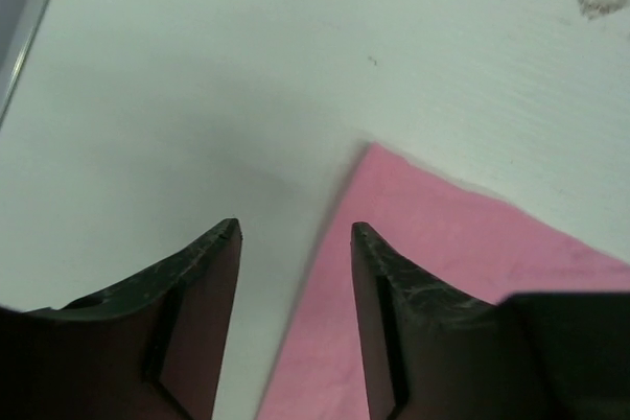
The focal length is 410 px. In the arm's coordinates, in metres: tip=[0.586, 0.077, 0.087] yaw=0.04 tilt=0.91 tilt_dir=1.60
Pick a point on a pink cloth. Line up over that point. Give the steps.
Pink cloth: pixel (477, 242)
Spot straight below the gripper: (298, 220)
Offset right in the image ≈ 0.094 m
Offset up in the image ≈ -0.012 m
Image right, in the arm's axes = (cos(yaw), sin(yaw)) = (cos(0.04), sin(0.04)) = (0.999, 0.040)
Image up, in the arm's axes = (-sin(yaw), cos(yaw)) = (-0.040, 0.999)
Move = offset right × image right + offset up × image up = 0.094 × (0.999, 0.040) + (-0.012) × (-0.040, 0.999) = (0.094, -0.008) m
New position = tip + move = (0.586, 0.077) + (0.094, -0.008) = (0.680, 0.069) m
Distance to move = √(0.094² + (-0.008)²) = 0.094 m
Already lined up (within 0.02 m)? 0.094 ≥ 0.02, so no
